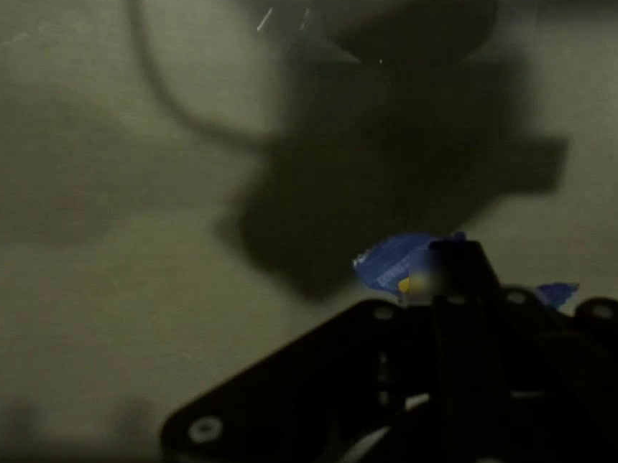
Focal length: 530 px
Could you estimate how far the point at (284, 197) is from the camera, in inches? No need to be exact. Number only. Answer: 10
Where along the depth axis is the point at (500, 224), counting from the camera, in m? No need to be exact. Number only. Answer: 0.26
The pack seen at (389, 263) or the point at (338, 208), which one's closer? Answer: pack seen at (389, 263)
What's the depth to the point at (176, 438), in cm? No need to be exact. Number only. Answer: 9
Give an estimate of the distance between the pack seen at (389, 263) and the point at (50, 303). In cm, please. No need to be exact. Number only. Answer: 23
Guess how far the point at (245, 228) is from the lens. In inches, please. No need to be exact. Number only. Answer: 11
